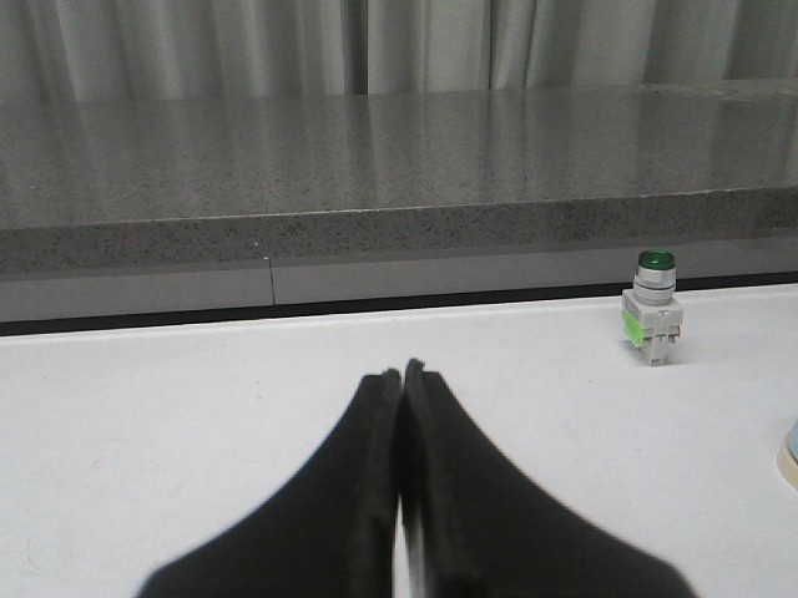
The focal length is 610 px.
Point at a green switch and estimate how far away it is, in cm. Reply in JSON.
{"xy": [652, 308], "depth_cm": 43.4}
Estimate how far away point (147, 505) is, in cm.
34.0
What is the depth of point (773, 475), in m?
0.35
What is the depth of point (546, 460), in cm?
36.5
